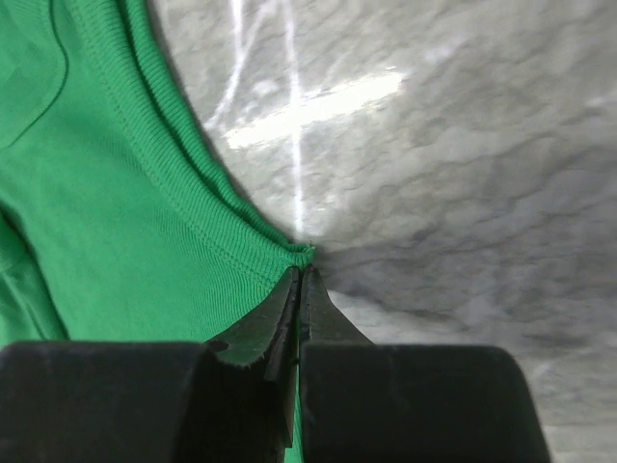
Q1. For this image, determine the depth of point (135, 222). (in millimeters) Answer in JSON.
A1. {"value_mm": 184}

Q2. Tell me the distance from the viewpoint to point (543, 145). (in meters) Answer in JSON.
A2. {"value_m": 0.104}

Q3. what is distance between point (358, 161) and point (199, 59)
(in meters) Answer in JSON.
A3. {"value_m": 0.071}

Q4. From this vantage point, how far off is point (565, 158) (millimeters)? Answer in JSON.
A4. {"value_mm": 103}

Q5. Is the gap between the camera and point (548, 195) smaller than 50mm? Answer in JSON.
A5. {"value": false}

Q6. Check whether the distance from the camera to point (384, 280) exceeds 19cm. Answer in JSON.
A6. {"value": false}

